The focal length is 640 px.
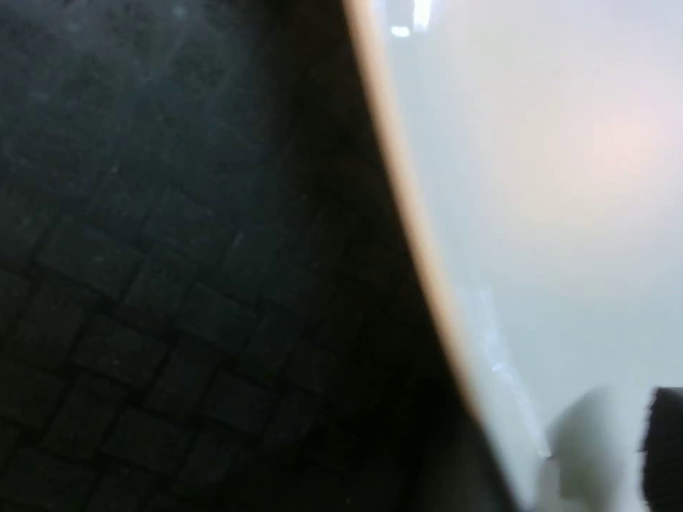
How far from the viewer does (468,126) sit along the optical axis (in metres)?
0.105

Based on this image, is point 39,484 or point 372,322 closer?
point 39,484

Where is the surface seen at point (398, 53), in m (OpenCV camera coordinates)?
(0.009, -0.031, 0.099)

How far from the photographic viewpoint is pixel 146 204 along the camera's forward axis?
0.295 ft

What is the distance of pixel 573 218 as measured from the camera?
11.5 cm

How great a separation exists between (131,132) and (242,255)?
0.024m

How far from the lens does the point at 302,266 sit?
10.4 cm

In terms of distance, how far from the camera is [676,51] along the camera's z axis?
123 millimetres

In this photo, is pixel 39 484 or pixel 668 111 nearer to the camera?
pixel 39 484

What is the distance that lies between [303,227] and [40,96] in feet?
0.136

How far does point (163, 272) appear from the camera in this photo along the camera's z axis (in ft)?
0.304

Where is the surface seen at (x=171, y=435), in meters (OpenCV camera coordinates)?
(-0.026, 0.027, 0.097)

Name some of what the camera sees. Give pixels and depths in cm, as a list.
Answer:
- plate (577, 178): 11.5 cm

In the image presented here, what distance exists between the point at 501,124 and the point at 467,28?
1.6 cm

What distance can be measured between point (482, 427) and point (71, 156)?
7.5 centimetres

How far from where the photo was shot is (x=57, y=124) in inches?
3.28

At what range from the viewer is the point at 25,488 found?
8.8 centimetres
